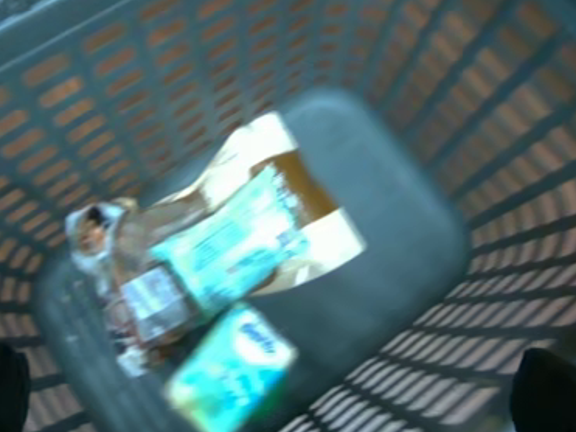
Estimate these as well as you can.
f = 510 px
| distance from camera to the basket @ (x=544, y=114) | 327 millimetres |
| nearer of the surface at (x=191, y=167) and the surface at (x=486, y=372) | the surface at (x=486, y=372) |
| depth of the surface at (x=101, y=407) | 407 millimetres |
